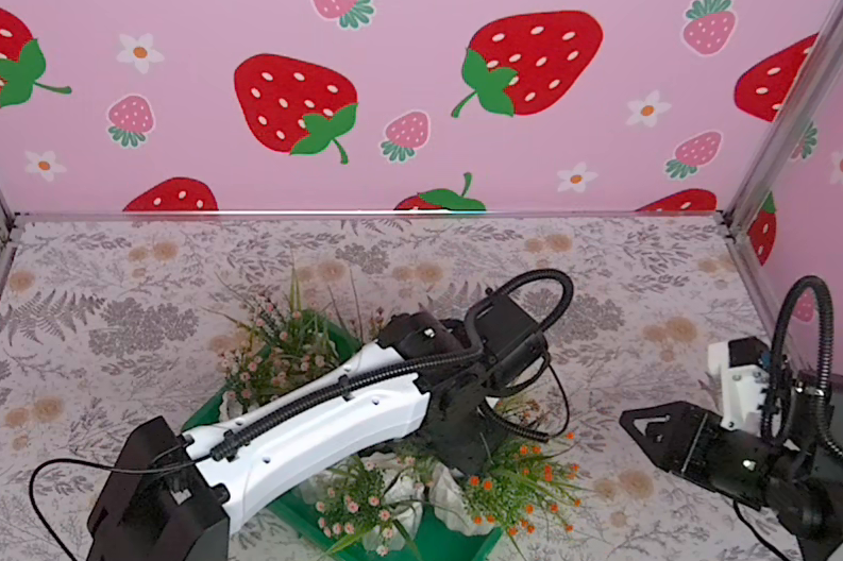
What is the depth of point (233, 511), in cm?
49.5
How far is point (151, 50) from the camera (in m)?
1.054
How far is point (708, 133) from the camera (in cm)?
116.5
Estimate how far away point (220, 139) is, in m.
1.164
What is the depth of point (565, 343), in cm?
108.1
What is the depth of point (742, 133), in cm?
115.7
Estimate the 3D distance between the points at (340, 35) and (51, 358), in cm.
58.9
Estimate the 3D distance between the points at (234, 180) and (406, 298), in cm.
33.3
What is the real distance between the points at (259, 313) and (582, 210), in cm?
61.3
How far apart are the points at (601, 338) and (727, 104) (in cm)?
38.7
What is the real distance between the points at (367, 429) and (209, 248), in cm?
69.8
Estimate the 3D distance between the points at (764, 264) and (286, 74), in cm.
80.6
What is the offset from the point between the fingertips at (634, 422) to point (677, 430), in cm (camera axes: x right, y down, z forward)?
0.6, -0.7, -8.7
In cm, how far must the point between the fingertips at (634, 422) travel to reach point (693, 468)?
10.7
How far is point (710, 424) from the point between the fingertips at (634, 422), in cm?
10.8
